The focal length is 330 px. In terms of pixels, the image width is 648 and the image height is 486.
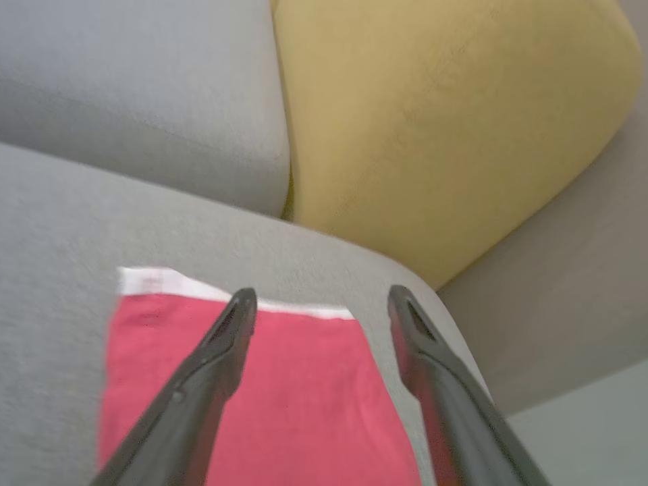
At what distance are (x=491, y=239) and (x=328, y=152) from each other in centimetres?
29.5

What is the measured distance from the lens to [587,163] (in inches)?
17.95

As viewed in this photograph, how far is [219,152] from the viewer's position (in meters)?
0.43

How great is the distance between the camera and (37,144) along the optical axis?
34.9 cm

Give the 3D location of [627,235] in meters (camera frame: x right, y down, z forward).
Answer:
(0.377, -0.010, 0.414)

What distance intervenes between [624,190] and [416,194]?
0.863 feet

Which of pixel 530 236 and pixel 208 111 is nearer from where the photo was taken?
pixel 208 111

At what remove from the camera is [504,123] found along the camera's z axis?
380mm

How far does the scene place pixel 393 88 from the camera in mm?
381

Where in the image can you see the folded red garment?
(288,384)

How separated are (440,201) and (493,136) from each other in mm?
97

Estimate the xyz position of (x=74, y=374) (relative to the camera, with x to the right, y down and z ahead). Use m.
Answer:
(-0.120, 0.063, 0.150)

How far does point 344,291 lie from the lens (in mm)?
308

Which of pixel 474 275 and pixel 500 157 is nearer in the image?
pixel 500 157

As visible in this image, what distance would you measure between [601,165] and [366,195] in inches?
12.71

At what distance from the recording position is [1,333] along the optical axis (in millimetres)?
146

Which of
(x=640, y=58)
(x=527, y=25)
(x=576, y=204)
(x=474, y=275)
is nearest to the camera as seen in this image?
(x=527, y=25)

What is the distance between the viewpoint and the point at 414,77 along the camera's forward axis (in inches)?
14.34
